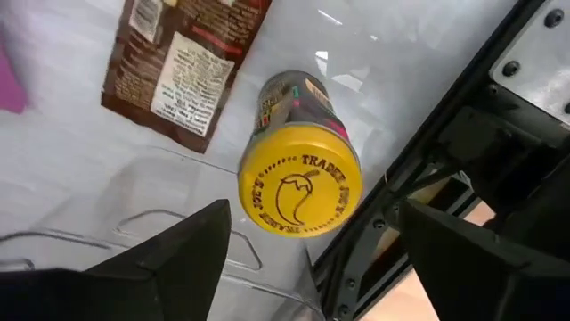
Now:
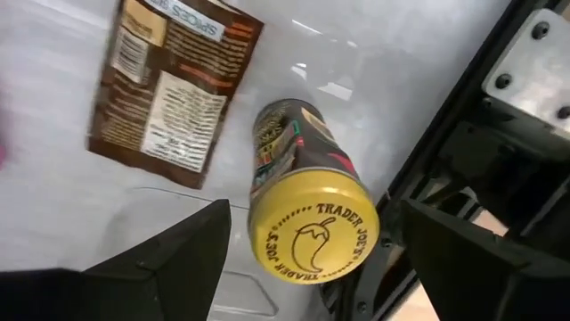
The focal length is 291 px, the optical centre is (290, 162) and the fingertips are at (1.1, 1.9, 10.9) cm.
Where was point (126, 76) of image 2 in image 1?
[141, 34]
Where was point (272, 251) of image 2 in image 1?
[257, 198]
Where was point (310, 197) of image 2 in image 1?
[296, 148]
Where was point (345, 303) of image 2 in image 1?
[333, 280]
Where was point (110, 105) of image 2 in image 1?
[125, 62]
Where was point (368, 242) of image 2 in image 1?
[350, 200]
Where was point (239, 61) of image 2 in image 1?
[248, 27]
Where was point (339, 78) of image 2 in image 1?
[353, 68]
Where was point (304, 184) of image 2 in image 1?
[292, 136]
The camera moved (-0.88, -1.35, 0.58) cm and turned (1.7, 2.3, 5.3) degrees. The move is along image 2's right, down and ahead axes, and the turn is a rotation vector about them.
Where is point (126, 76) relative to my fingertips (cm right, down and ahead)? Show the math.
Match in image 1: (141, 34)
Lens distortion: small
Corrected for the turn = (141, 34) rotated by (-1.7, -2.3, -5.3) degrees = (117, 56)
Parallax in y = 56 - 76 = -20 px
Pixels from centre = 56 - 162 = -106 px
Depth = (focal length * move down - pixels from centre * move ahead) / parallax = (291 * (-1.35) - (-106) * 0.58) / (-20) = (-392.85 - (-61.48)) / (-20) = -331.37 / (-20) = 16.6 cm
Right of the camera: about -9.5 cm
Down from the camera: about -5.0 cm
From the fingertips = (right, down, depth) - fingertips = (-9.5, -5.0, 16.6) - (1.1, 1.9, 10.9) = (-10.6, -6.9, 5.7) cm
Between the fingers? no
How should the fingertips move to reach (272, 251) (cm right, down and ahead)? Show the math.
Match in image 1: (257, 198)
Lens distortion: small
Corrected for the turn = (257, 198) rotated by (-1.7, -2.3, -5.3) degrees = (249, 210)
Parallax in y = 210 - 251 = -41 px
Pixels from centre = 210 - 162 = 48 px
Depth = (focal length * move down - pixels from centre * move ahead) / parallax = (291 * (-1.35) - 48 * 0.58) / (-41) = (-392.85 - 27.84) / (-41) = -420.69 / (-41) = 10.3 cm
Right of the camera = (x - centre x) * depth / focal length = (272 - 290) * 10.3 / 291 = -0.6 cm
Down from the camera = (y - centre y) * depth / focal length = (251 - 162) * 10.3 / 291 = 3.2 cm
From the fingertips = (right, down, depth) - fingertips = (-0.6, 3.2, 10.3) - (1.1, 1.9, 10.9) = (-1.7, 1.3, -0.6) cm
Between the fingers? maybe
